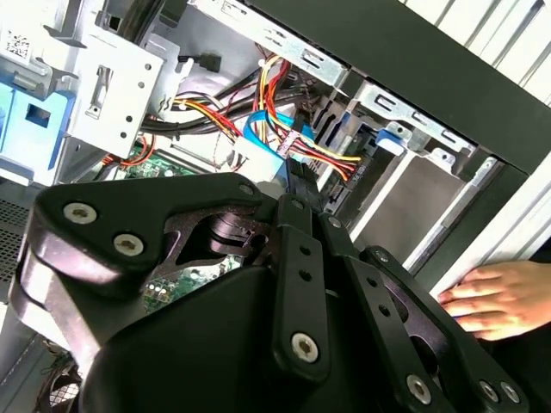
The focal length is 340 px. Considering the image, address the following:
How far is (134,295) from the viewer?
2.81 inches

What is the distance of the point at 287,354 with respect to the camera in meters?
0.061

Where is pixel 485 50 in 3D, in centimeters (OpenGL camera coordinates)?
(21.4, 15.7, -34.1)

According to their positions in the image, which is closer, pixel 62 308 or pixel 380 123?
pixel 62 308

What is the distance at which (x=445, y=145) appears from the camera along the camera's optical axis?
209mm

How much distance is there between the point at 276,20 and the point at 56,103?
0.118 meters

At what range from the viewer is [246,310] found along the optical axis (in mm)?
76

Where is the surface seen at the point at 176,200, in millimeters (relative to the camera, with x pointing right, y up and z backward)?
(-26, 1, -91)

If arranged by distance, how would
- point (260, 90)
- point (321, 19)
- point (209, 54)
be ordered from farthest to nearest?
point (209, 54) > point (260, 90) > point (321, 19)

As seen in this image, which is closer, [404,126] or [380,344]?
[380,344]

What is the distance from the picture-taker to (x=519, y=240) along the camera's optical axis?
1.448 feet

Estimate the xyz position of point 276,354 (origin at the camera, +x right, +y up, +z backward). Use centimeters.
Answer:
(0.0, -2.7, -6.1)

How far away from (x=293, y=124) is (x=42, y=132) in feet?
0.439

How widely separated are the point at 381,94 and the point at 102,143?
6.17 inches

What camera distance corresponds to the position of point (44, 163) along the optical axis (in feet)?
0.605

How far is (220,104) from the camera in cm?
31.0

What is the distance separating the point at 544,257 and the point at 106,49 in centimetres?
55.9

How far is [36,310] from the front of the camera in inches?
3.01

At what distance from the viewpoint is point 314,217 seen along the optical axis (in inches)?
5.20

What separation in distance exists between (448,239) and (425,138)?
0.067 meters

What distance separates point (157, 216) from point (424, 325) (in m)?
0.083

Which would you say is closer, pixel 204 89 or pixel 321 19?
pixel 321 19

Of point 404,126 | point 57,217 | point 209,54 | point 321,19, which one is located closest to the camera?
point 57,217
